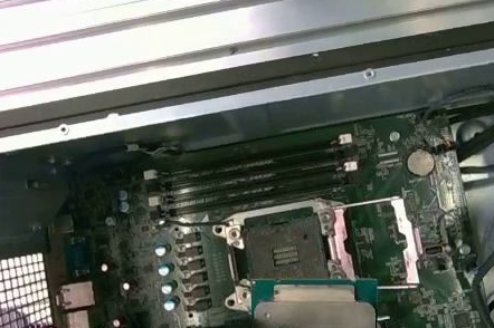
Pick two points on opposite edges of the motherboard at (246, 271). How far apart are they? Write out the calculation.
True span ≈ 28.3 cm
Edge pixels: (93, 292), (473, 241)
Span in the image = √((473 - 93)² + (292 - 241)²) = 383 px
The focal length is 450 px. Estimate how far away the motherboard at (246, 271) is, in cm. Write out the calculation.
Distance = focal length × true span / span in the image = 450 × 28.3 / 383 = 33.3 cm
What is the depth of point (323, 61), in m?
0.196
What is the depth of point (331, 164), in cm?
33.9
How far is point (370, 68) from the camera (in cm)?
19.6
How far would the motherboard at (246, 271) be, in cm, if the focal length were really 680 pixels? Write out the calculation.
Distance = focal length × true span / span in the image = 680 × 28.3 / 383 = 50.2 cm
